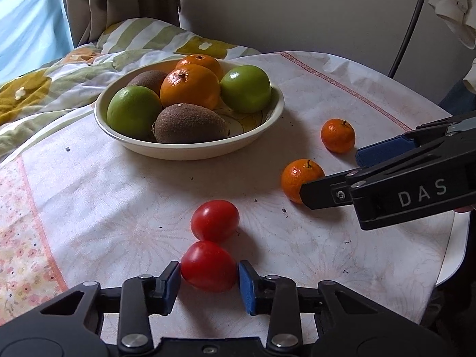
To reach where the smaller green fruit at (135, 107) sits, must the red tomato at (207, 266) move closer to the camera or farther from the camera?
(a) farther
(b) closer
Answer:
a
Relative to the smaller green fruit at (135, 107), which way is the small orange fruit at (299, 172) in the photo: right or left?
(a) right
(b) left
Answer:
a
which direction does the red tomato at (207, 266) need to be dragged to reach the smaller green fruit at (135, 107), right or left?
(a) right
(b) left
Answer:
b
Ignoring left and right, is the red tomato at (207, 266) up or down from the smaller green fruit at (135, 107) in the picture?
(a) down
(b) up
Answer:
a
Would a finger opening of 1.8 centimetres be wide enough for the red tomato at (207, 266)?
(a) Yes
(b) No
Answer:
b
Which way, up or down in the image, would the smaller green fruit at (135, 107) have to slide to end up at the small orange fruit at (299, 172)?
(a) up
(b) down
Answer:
b
